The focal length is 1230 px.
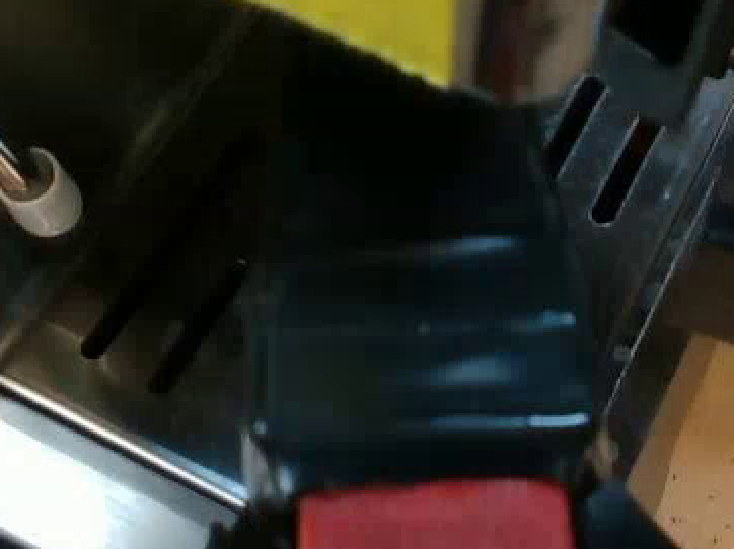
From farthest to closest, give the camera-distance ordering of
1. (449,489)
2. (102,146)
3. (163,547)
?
(102,146), (163,547), (449,489)

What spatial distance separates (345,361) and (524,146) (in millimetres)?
26

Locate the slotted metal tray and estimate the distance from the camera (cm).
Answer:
[155, 317], 25.2 cm

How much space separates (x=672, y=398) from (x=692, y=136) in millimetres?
63

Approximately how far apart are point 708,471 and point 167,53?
0.161m

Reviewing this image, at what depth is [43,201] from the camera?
0.226 m

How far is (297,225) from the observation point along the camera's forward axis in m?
0.096

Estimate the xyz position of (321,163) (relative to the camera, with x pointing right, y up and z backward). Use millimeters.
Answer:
(-4, 9, -100)

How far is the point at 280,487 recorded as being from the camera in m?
0.092

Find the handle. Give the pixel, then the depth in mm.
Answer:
[416,312], 92 mm

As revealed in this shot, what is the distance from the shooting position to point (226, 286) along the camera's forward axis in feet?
0.840

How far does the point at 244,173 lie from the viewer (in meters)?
0.271

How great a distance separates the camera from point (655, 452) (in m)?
0.254

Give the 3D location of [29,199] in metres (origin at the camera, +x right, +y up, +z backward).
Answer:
(-0.061, 0.014, -0.224)

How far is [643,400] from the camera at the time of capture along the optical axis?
9.79 inches

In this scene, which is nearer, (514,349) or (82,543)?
(514,349)

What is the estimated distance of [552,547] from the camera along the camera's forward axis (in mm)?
89

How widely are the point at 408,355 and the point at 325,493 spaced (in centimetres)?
1.2

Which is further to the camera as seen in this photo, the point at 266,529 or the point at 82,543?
the point at 82,543
